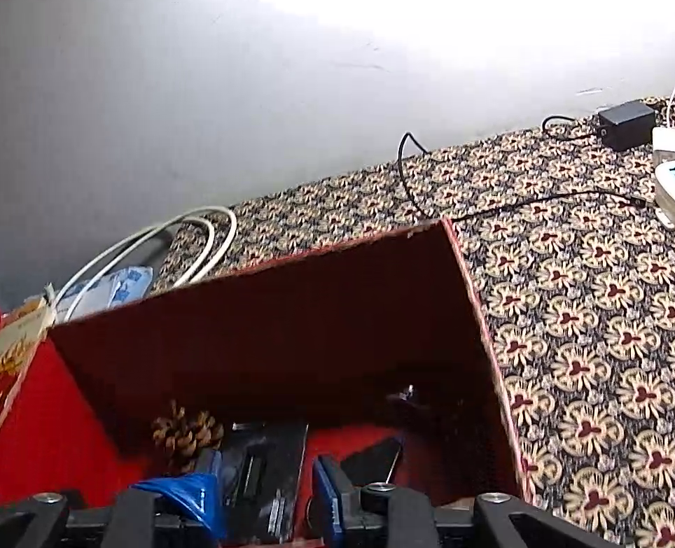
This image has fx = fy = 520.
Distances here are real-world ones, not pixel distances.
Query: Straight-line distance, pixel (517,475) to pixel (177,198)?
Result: 618 millimetres
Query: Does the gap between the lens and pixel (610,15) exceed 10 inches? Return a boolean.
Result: true
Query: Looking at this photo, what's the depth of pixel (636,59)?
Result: 543 millimetres
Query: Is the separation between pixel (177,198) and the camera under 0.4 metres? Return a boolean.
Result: false
